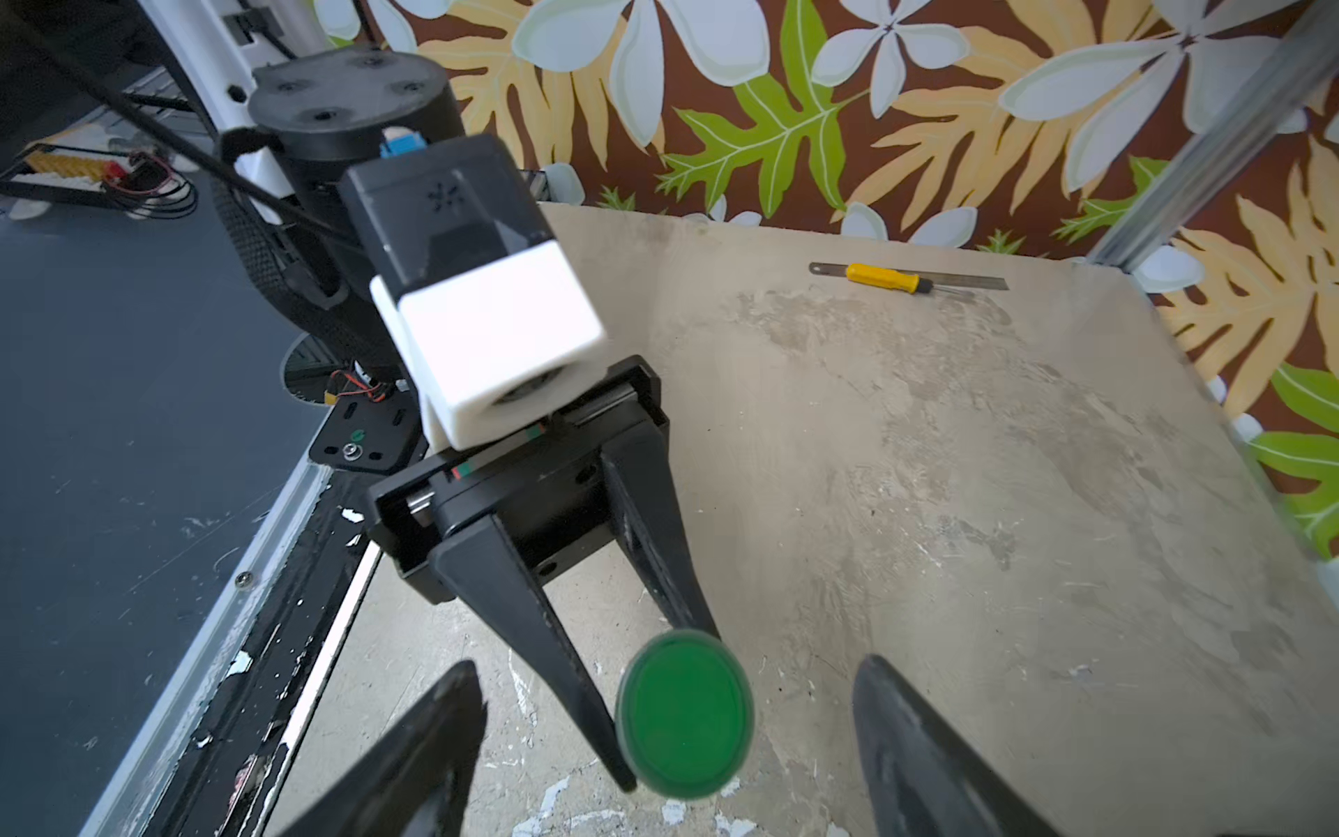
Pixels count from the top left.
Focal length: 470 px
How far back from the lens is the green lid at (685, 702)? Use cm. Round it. From where the picture was taken, the green lid at (685, 702) is about 11 cm away.
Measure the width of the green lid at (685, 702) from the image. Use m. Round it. Measured across, the green lid at (685, 702) comes to 0.03 m.
